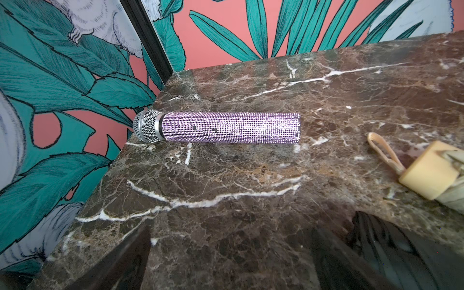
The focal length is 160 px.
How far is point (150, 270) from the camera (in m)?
0.151
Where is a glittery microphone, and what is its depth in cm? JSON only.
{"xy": [274, 128], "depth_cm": 18.9}
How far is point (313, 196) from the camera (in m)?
0.160
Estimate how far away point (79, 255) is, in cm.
17.2
